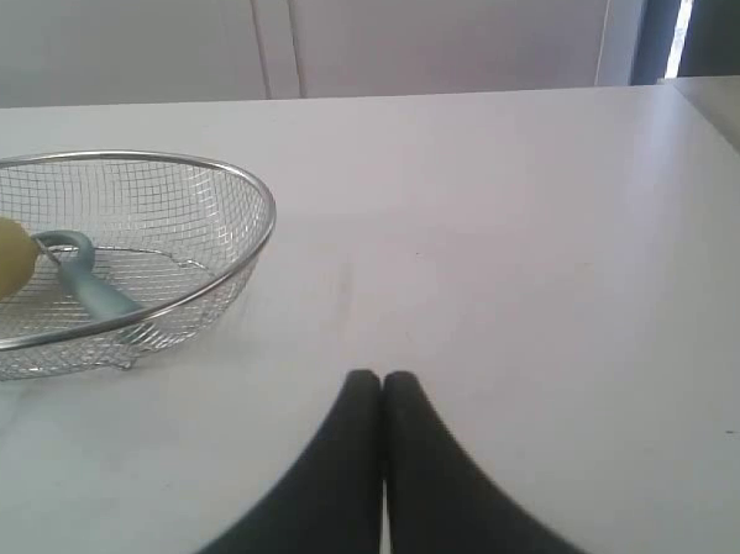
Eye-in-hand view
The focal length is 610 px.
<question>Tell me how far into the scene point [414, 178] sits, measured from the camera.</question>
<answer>53.5 cm</answer>
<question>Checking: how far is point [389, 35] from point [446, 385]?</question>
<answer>84.3 cm</answer>
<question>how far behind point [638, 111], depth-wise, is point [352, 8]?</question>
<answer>38.1 cm</answer>
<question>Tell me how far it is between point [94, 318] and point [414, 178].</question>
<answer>28.2 cm</answer>
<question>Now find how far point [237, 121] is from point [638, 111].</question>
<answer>42.7 cm</answer>
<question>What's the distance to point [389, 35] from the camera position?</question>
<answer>103.2 cm</answer>
